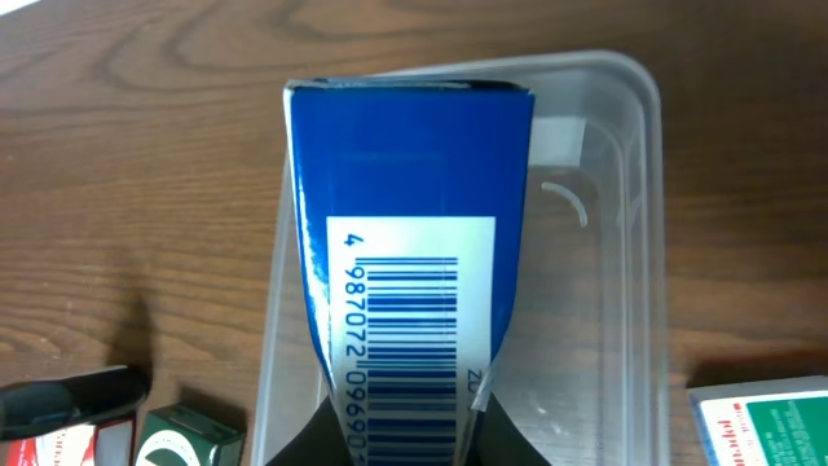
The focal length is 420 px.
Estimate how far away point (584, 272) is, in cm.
21.4
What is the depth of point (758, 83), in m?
0.200
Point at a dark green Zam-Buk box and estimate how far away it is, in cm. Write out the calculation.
Pixel: (185, 440)
Edge pixels: (141, 435), (243, 435)
Size in pixels = 243 - 141 = 102 px
True size ≈ 6.6 cm
Distance from the camera = focal length * true size / size in pixels = 420 * 6.6 / 102 = 27.2 cm
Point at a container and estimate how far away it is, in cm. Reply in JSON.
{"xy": [578, 388], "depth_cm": 20.7}
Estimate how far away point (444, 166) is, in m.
0.062
